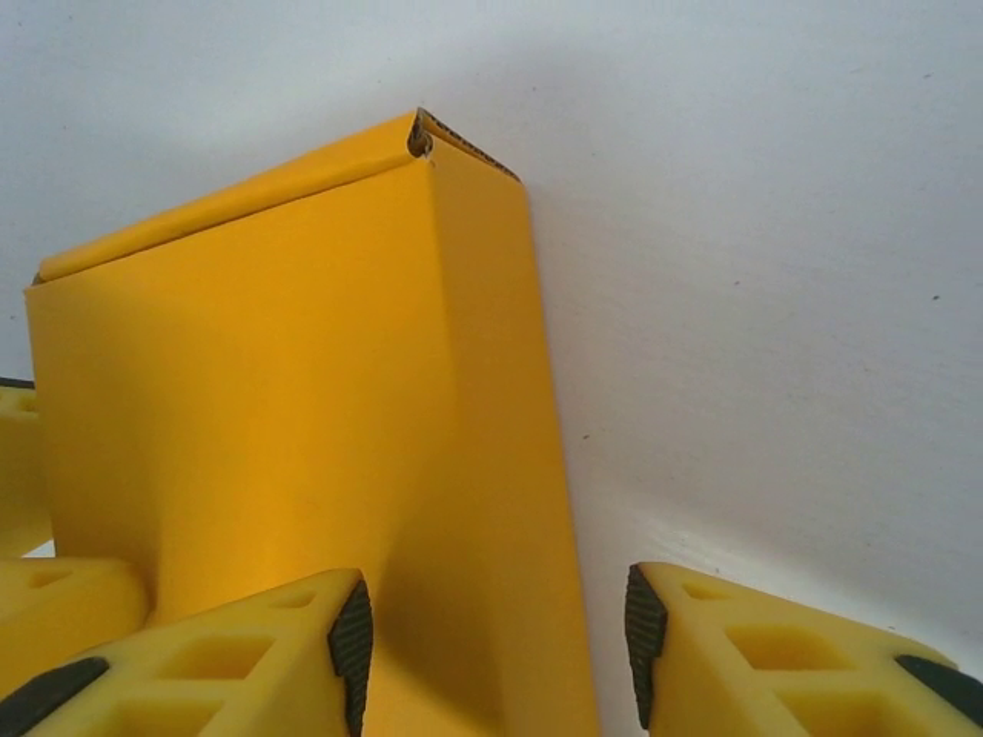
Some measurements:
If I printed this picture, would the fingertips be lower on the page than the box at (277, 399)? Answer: yes
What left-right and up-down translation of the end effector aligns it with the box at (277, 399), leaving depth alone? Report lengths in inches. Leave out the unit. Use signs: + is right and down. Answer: -1.6, -0.8
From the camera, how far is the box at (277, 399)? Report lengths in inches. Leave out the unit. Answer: 4.3
